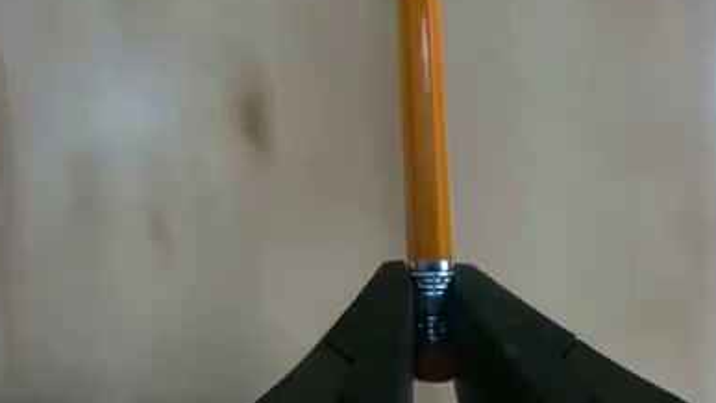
[request] Estimate depth: the orange pencil at x=419, y=60. Use metres. Return JSON.
[reply] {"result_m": 0.102}
[request] More than 0.3 metres between the camera and the point at x=302, y=215? Return JSON.
[reply] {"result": false}
[request] From the camera, how far is the point at x=652, y=113? Use metres. Return JSON.
[reply] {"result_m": 0.184}
